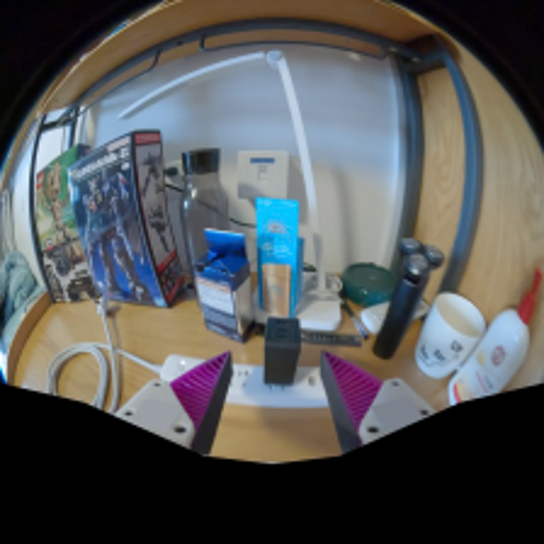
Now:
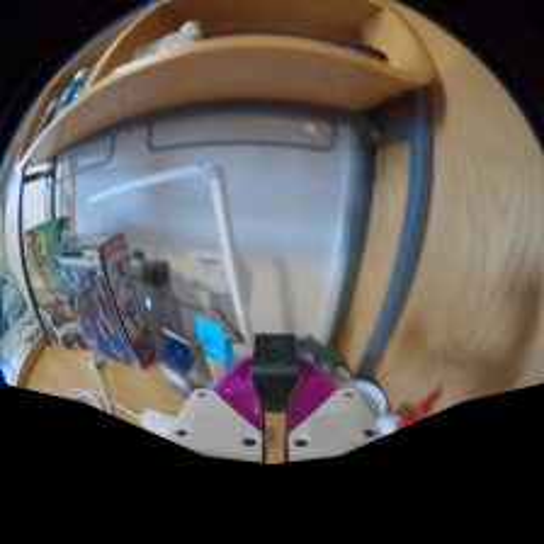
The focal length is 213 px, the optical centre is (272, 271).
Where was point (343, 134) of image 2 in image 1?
[384, 65]
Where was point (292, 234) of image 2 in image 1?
[351, 142]
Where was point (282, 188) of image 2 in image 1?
[336, 98]
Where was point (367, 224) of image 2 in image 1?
[423, 137]
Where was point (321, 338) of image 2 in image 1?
[383, 269]
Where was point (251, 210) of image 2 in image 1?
[306, 115]
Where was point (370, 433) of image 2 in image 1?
on the gripper
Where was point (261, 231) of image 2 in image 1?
[317, 137]
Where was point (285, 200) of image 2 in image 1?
[340, 109]
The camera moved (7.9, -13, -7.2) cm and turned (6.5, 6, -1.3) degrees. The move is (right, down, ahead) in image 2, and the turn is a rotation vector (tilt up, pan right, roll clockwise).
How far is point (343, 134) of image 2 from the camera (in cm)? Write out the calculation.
Match in image 1: (384, 65)
Lens distortion: too large to triangulate
Depth by eye ≈ 37.3 cm
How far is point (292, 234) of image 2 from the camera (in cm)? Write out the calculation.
Match in image 1: (351, 142)
Lens distortion: too large to triangulate
Depth by eye ≈ 45.5 cm
